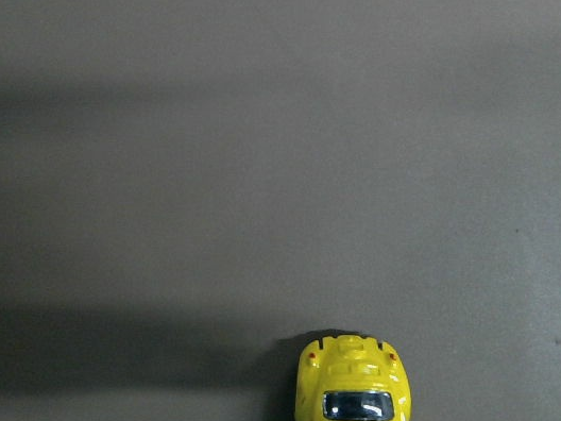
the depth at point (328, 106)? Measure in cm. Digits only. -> 22.4
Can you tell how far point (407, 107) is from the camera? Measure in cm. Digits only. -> 22.3
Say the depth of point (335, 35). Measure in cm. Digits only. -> 22.5
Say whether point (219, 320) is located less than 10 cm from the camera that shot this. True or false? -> false
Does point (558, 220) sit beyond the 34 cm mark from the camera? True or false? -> false
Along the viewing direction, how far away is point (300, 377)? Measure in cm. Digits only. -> 19.9
